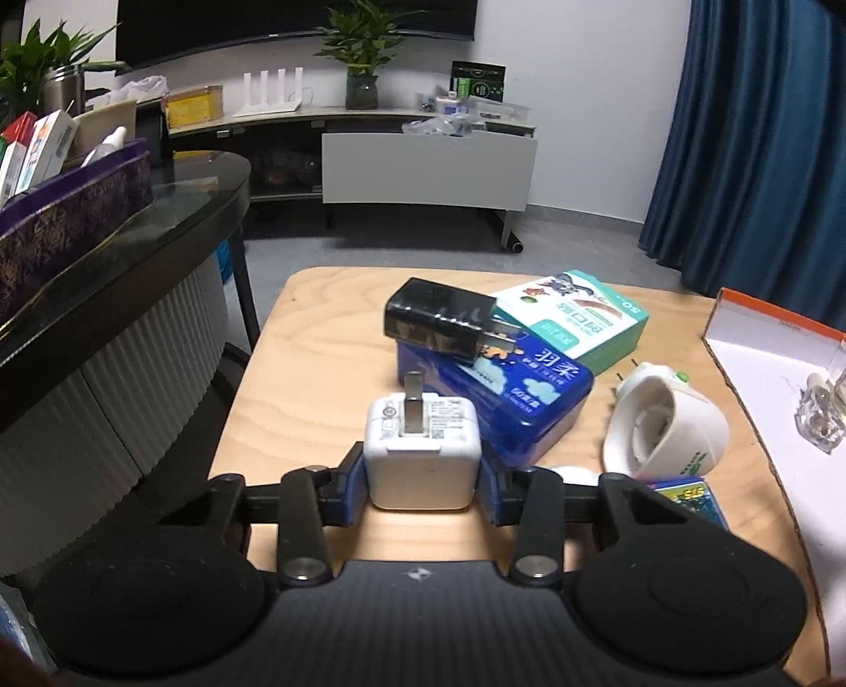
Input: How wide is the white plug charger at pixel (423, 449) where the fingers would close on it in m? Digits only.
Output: 0.036
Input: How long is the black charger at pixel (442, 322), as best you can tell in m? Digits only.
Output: 0.067
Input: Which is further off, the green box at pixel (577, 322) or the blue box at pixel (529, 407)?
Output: green box
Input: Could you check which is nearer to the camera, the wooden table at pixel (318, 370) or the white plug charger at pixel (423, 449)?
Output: white plug charger
